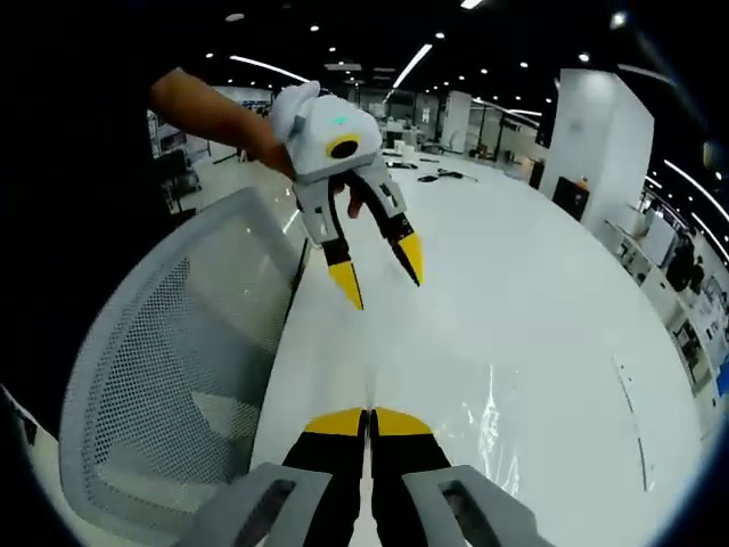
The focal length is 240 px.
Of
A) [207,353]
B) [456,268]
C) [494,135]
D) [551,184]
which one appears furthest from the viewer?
[494,135]

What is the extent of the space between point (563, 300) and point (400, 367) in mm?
401

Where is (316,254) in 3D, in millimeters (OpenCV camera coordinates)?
(-86, -71, 419)

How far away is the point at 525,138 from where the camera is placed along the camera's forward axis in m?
3.870

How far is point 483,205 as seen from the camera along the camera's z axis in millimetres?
720

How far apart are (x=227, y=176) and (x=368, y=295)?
4.262 m

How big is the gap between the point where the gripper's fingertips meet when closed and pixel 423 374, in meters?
0.150

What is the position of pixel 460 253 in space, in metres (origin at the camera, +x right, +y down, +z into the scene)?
(0.196, -0.084, 0.463)

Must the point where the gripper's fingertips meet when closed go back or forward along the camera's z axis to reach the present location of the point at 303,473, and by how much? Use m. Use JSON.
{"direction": "back", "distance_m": 0.073}

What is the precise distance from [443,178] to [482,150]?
18.012ft

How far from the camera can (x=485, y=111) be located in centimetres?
402.7

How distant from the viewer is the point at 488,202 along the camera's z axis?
76.7 centimetres

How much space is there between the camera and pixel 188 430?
14.3 centimetres

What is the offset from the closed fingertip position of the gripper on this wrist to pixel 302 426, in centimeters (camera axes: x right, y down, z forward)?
(-7.3, 7.5, 8.1)

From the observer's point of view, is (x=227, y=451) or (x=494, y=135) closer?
(x=227, y=451)

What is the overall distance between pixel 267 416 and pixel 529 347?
0.358 meters

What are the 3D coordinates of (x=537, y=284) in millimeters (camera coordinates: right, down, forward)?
(361, -22, 414)

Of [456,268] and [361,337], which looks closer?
[361,337]

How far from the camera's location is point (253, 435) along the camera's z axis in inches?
7.93

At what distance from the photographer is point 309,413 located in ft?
0.720

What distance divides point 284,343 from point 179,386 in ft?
0.460

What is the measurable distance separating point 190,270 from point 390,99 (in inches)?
263.47

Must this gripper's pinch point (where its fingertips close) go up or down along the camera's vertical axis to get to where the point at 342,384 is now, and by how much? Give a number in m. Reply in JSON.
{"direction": "down", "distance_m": 0.042}

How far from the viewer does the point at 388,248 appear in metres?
0.451

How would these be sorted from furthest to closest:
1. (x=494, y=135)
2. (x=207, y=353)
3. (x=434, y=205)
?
(x=494, y=135)
(x=434, y=205)
(x=207, y=353)

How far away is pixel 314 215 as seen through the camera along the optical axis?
21.4 cm

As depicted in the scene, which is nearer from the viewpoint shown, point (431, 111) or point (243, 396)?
point (243, 396)
